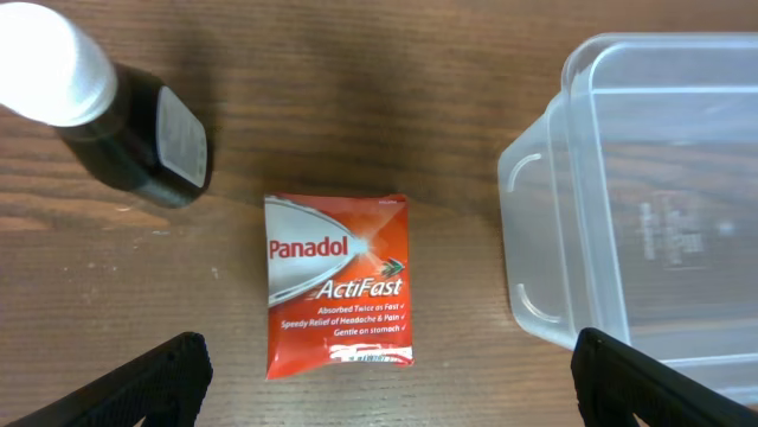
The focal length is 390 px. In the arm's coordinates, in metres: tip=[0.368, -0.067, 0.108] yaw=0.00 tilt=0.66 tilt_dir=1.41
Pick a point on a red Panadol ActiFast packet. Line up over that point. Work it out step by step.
Red Panadol ActiFast packet: at (340, 282)
Going straight down, the gripper lands at: (356, 322)
Offset right in the image ≈ -0.008 m
Offset up in the image ≈ 0.018 m
Image right, in the arm's axes = (cos(yaw), sin(yaw)) = (cos(0.00), sin(0.00)) = (1.000, 0.000)
Image up, in the arm's axes = (-sin(yaw), cos(yaw)) = (0.000, 1.000)
Move = offset right × image right + offset up × image up = -0.008 × (1.000, 0.000) + 0.018 × (0.000, 1.000) = (-0.008, 0.018) m
Target = tip + move = (0.368, -0.067) + (-0.008, 0.018) = (0.360, -0.049) m
Length of the move = √((-0.008)² + 0.018²) = 0.01970 m
Lined up already (within 0.02 m)? 0.01970 < 0.02, so yes
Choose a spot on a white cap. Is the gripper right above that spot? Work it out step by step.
White cap: at (53, 65)
Going straight down, the gripper lands at: (356, 322)
Offset right in the image ≈ -0.091 m
Offset up in the image ≈ 0.074 m
Image right, in the arm's axes = (cos(yaw), sin(yaw)) = (cos(0.00), sin(0.00)) = (1.000, 0.000)
Image up, in the arm's axes = (-sin(yaw), cos(yaw)) = (0.000, 1.000)
Move = offset right × image right + offset up × image up = -0.091 × (1.000, 0.000) + 0.074 × (0.000, 1.000) = (-0.091, 0.074) m
Target = tip + move = (0.368, -0.067) + (-0.091, 0.074) = (0.277, 0.007) m
Length of the move = √((-0.091)² + 0.074²) = 0.117 m
Lined up (within 0.02 m)? 0.117 ≥ 0.02, so no
